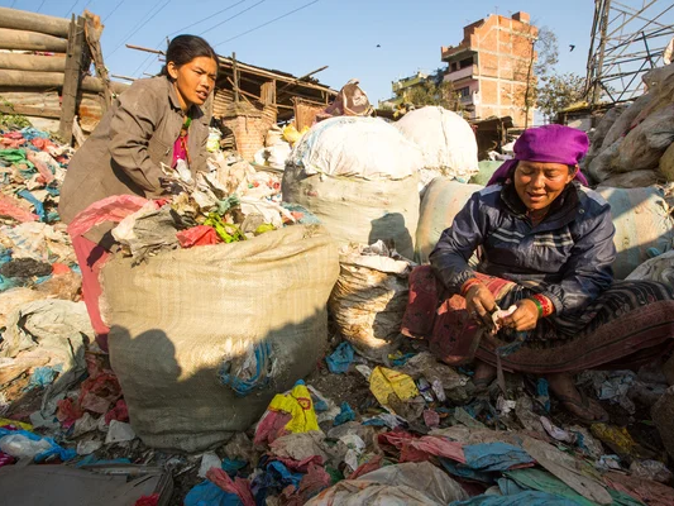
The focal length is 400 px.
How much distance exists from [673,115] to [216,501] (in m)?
4.58

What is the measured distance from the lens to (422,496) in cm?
95

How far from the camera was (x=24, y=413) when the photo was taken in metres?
2.12

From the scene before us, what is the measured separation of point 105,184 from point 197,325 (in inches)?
43.5

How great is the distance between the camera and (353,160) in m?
2.69

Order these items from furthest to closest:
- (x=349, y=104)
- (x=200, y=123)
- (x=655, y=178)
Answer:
1. (x=349, y=104)
2. (x=655, y=178)
3. (x=200, y=123)

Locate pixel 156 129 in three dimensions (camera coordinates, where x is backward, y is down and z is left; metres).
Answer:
(-2.17, -0.65, 0.95)

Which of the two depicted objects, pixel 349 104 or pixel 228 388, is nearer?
pixel 228 388

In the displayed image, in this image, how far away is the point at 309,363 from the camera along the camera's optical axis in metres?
2.04

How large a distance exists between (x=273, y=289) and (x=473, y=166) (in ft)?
10.9

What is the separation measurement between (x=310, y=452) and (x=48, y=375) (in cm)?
174

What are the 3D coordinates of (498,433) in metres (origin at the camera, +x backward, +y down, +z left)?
(-1.37, 0.62, -0.56)

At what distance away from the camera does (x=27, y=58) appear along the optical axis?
6157 millimetres

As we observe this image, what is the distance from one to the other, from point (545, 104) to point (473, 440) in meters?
21.0

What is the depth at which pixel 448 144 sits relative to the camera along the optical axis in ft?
14.0

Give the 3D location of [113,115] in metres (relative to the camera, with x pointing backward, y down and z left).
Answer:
(-2.09, -0.69, 1.13)

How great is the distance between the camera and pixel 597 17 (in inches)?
487

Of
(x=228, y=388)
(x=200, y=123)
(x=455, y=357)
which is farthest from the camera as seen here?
(x=200, y=123)

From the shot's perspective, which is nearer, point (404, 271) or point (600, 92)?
point (404, 271)

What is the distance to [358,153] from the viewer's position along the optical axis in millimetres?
2690

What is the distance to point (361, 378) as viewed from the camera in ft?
7.11

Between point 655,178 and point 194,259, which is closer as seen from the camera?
point 194,259

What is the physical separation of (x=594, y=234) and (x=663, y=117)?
282 centimetres
